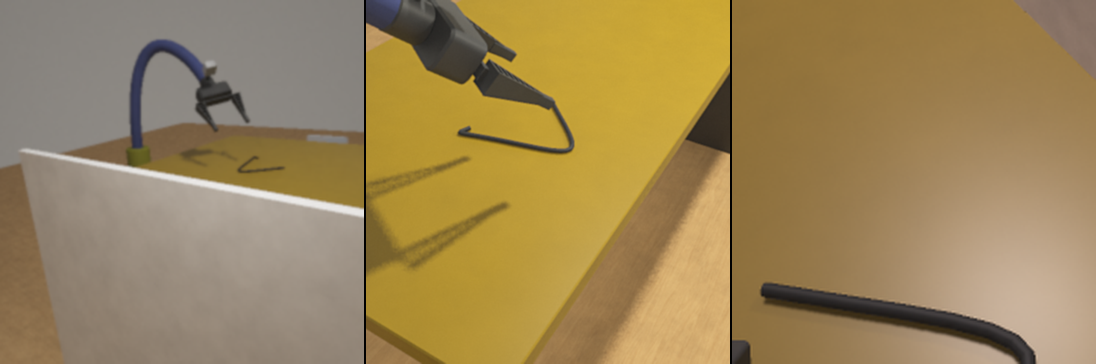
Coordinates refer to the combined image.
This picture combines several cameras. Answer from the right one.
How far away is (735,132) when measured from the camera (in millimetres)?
412

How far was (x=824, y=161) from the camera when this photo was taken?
15.10 inches

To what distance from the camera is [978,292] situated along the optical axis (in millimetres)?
316

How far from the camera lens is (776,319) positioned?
33.0 centimetres

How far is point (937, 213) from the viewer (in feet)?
1.138

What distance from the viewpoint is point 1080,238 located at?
0.320 metres

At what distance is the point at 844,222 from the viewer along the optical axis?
0.356 m
